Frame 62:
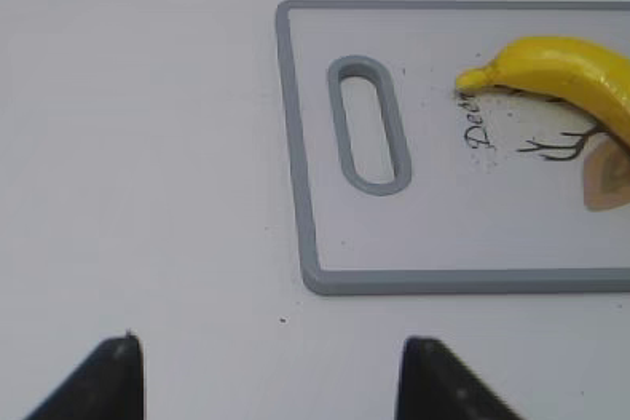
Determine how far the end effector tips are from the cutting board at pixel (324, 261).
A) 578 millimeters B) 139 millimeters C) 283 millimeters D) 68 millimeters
C
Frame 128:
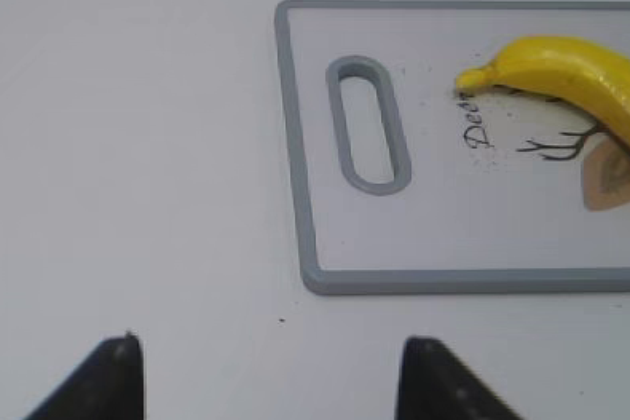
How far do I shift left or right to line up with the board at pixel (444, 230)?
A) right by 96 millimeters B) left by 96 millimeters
A
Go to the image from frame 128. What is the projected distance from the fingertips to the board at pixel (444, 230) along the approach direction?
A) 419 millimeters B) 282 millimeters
B
